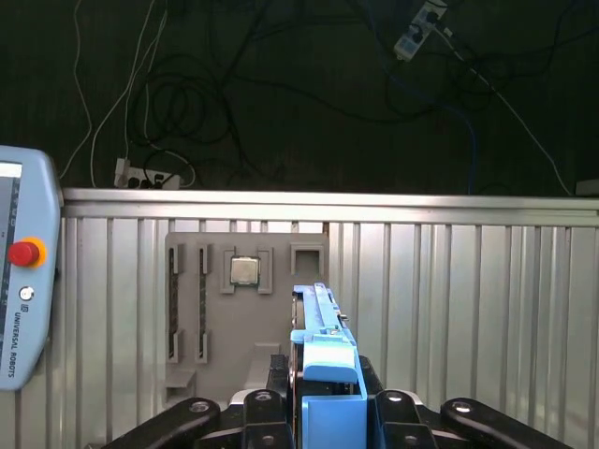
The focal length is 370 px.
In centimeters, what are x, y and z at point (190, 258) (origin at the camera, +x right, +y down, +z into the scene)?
(-13.7, 3.6, 46.3)

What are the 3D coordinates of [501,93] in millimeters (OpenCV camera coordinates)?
(719, -487, 1309)

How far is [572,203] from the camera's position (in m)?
0.48

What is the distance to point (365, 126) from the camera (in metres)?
1.31

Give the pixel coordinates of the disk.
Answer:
[325, 346]

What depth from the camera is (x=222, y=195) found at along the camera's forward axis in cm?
47.4

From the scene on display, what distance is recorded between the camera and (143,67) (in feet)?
4.25

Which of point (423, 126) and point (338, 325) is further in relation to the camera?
point (423, 126)

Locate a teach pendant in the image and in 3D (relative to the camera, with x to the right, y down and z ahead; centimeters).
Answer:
(23, 280), at (-33.0, 6.1, 43.8)

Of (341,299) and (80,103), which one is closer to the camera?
(341,299)

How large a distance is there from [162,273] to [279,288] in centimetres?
15.2

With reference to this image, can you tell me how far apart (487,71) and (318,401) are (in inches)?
58.72

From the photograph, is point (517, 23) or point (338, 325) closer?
point (338, 325)

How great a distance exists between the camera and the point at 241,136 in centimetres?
130.1

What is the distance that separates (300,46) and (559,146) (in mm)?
994

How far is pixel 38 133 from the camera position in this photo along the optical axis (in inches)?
51.15

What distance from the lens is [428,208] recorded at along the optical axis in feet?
1.57

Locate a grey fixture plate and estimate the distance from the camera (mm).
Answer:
(245, 318), 468 mm

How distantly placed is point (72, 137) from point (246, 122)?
2.038ft

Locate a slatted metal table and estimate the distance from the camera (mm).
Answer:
(449, 300), 480 mm

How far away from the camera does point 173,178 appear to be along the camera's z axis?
4.247 feet
